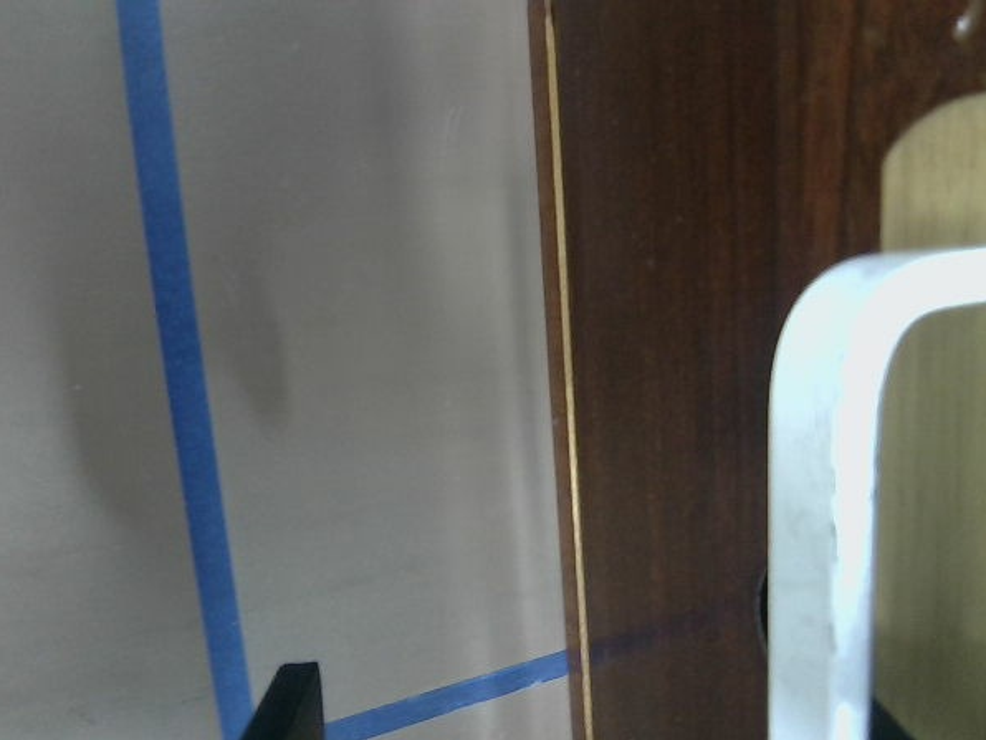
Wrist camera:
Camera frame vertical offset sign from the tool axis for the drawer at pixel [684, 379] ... up
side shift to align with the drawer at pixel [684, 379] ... right by 37 millimeters
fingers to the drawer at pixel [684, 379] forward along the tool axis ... 43 millimeters
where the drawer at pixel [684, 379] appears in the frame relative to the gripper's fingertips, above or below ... above
